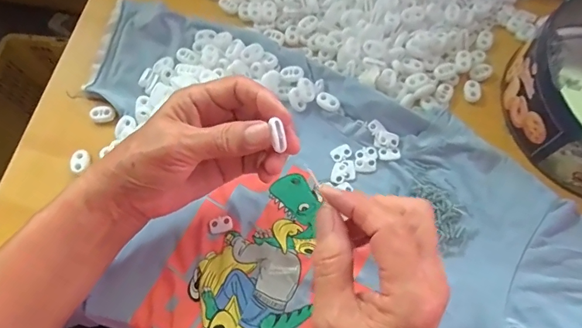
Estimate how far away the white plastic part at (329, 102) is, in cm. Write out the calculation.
Opposite edges: (316, 96), (339, 108)
Actual size ≈ 2.3 cm
Apparent size = √((339 − 316)² + (108 − 96)²) = 26 px
Focal length ≈ 400 px
Depth = focal length × actual size ÷ apparent size = 400 × 2.3 ÷ 26 = 35.4 cm
